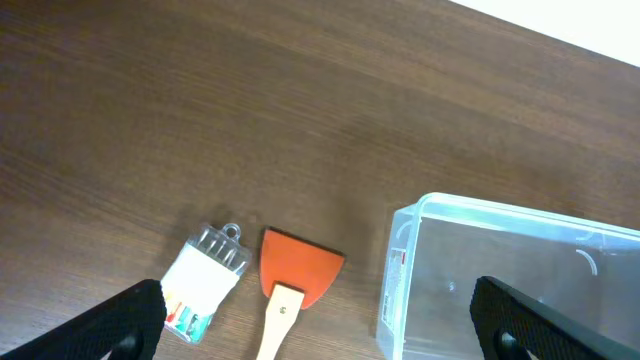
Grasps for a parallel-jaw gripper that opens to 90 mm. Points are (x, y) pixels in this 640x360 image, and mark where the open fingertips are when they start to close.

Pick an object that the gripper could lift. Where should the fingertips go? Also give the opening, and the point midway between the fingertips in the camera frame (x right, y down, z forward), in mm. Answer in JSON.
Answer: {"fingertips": [[168, 258], [235, 300]], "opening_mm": 86, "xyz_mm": [-131, 109, 356]}

